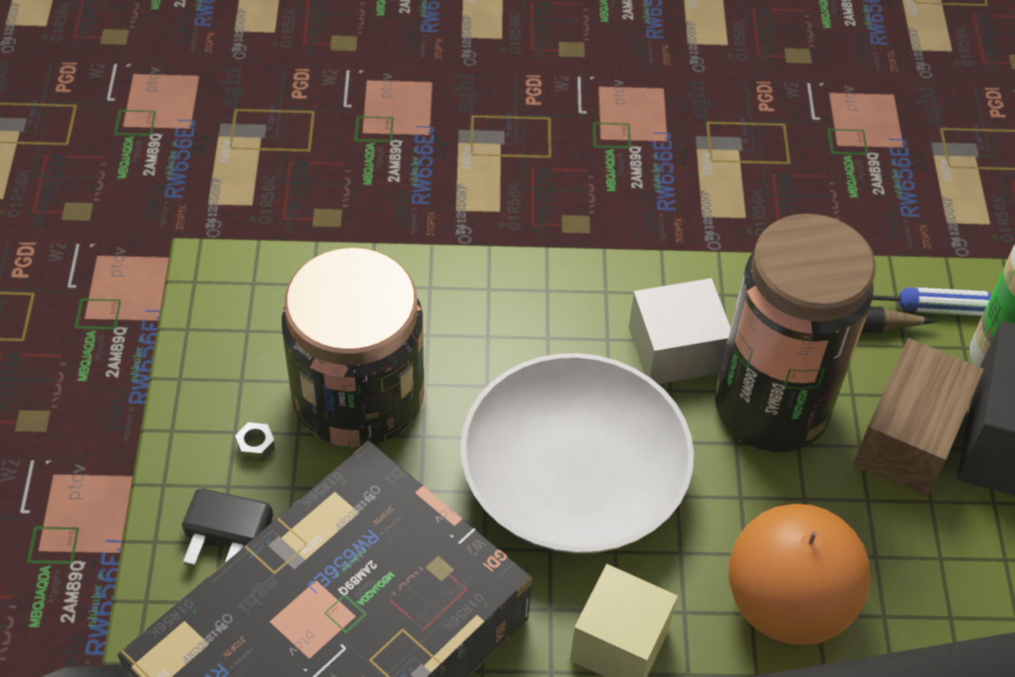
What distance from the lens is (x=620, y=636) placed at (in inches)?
32.46

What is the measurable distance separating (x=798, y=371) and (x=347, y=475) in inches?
9.77

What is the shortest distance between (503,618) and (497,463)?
4.38 inches

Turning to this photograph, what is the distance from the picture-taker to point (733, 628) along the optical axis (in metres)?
0.874

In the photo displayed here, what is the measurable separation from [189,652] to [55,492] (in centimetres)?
100.4

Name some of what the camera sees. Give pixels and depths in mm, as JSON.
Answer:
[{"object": "screwdriver", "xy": [940, 300], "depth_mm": 992}, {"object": "block", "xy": [917, 417], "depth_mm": 908}]

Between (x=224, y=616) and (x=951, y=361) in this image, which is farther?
(x=951, y=361)

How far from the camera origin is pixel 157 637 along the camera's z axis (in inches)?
31.73

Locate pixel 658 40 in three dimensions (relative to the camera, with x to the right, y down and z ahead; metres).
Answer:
(0.205, -0.405, 2.190)

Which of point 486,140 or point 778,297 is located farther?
point 486,140

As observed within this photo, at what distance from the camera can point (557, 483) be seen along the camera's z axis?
0.919 m

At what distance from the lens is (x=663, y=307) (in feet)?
3.132

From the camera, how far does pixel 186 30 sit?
7.127ft

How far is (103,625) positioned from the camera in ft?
5.446

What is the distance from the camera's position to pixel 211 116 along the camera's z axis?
208.2 cm

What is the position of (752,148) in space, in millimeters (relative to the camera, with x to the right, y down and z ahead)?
(315, -244, 2078)

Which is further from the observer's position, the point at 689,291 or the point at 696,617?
the point at 689,291

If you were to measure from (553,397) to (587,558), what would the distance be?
101 mm
